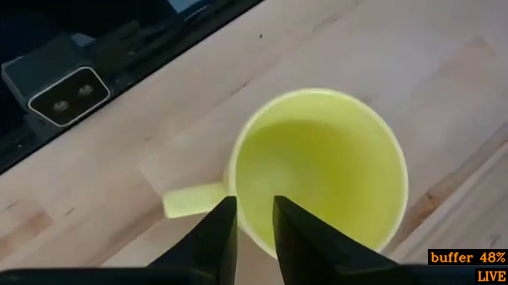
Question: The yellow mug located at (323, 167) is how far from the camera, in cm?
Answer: The depth is 18.6 centimeters.

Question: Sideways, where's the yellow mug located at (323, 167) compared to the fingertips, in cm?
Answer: 4.8 centimeters right, more or less.

